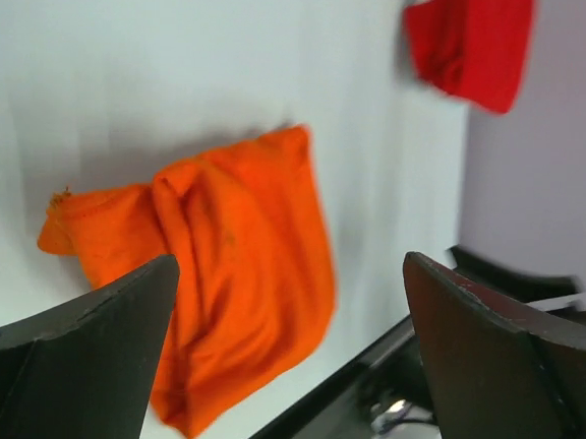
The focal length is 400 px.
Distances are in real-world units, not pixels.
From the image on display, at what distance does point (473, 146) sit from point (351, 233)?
0.450 metres

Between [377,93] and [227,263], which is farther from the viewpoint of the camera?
[377,93]

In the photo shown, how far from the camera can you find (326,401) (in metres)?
0.460

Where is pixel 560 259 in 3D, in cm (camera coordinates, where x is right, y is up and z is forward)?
(48.2, -7.2, 71.5)

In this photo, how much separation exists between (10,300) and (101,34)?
0.486 ft

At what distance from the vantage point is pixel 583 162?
666 millimetres

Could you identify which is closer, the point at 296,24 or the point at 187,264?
the point at 187,264

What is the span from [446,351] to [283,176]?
0.211 metres

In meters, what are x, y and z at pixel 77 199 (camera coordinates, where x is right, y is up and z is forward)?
(-0.104, 0.010, 0.191)

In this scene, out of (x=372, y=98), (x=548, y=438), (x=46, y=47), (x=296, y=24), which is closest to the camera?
(x=548, y=438)

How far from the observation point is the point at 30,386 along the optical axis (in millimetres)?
66

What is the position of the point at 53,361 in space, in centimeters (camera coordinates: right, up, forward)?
(-4.4, -2.6, 7.3)

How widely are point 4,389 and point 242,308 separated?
209 mm

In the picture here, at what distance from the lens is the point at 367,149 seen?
0.460 metres

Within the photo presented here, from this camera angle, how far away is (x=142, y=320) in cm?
11.5

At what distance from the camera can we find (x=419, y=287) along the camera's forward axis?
13.3cm

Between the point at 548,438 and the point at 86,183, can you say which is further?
the point at 86,183

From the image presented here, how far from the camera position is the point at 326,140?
1.290 ft

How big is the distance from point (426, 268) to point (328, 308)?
0.761 ft

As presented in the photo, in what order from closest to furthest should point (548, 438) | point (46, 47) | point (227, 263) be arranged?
point (548, 438) < point (46, 47) < point (227, 263)

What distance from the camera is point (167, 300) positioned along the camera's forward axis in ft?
0.447

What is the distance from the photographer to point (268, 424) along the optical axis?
387mm

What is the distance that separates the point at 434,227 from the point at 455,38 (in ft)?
1.022
